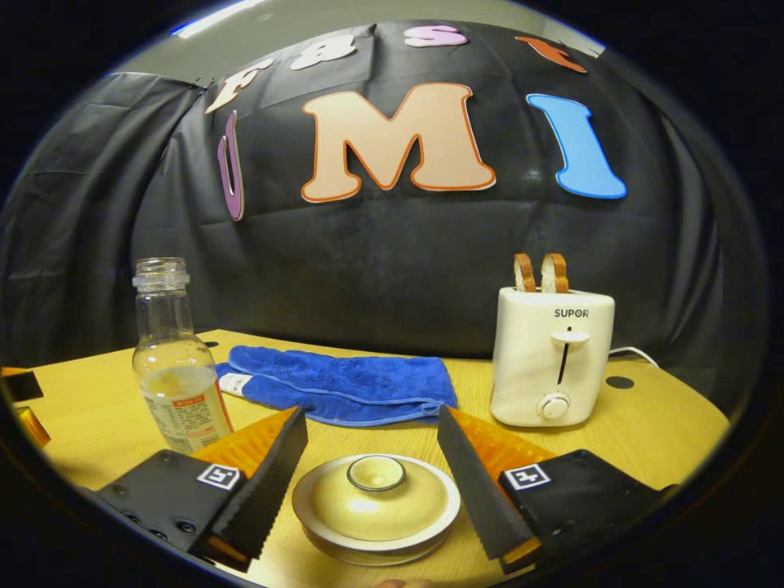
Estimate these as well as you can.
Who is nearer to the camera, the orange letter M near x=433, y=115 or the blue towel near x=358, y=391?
the blue towel
